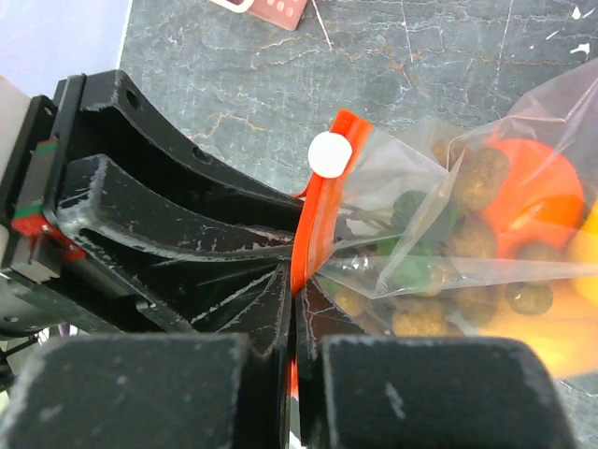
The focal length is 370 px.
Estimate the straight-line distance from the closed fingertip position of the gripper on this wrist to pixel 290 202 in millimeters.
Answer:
28

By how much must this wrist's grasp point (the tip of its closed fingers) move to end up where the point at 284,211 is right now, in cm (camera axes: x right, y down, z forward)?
(-0.4, -2.3, 0.9)

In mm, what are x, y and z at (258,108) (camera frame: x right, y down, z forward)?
(-48, -138, 432)

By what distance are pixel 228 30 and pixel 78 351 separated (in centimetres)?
49.3

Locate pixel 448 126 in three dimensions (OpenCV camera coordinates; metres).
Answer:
(0.126, -0.083, 0.306)

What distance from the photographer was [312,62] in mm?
383

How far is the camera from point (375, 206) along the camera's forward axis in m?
0.187

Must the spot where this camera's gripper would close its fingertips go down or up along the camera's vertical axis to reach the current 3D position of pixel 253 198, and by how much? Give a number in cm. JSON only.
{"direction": "up", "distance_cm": 2.8}

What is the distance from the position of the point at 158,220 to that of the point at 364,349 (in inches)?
3.43

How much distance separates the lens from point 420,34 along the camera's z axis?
315 mm

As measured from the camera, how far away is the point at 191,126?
0.508 metres

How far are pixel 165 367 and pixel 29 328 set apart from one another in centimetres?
12.9

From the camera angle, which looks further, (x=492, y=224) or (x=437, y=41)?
(x=437, y=41)

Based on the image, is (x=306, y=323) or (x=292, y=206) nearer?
(x=306, y=323)

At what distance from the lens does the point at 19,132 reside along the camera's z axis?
10.4 cm

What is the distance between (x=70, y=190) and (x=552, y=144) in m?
0.299

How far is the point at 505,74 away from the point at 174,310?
294 mm

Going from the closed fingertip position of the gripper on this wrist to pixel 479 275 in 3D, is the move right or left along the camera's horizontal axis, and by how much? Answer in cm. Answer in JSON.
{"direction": "right", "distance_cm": 12.1}

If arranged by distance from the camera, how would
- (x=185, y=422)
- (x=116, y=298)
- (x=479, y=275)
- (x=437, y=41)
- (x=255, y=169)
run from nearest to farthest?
(x=185, y=422)
(x=116, y=298)
(x=479, y=275)
(x=437, y=41)
(x=255, y=169)

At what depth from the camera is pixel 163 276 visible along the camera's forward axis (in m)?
0.125

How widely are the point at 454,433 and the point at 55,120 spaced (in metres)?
0.135

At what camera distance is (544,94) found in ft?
0.872

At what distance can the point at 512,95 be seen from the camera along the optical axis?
0.915 feet

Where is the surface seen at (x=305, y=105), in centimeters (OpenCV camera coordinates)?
(0.7, -13.0, 39.3)

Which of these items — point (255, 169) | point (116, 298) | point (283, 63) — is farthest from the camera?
point (255, 169)

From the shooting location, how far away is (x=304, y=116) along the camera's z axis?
0.395 m
